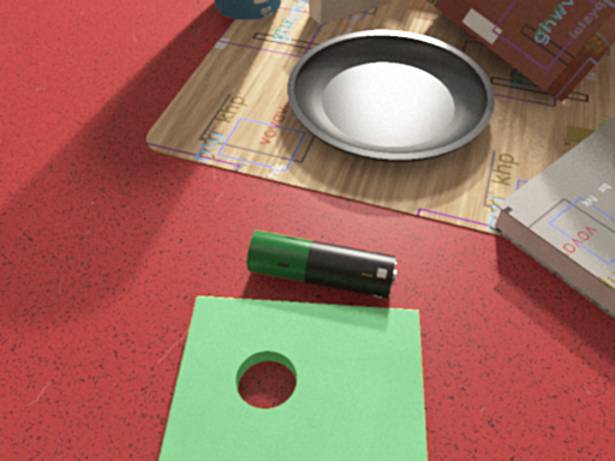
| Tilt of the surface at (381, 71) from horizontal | 0 degrees |
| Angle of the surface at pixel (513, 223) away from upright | 3 degrees |
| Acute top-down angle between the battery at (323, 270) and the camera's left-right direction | 13 degrees |
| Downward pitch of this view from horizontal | 51 degrees |
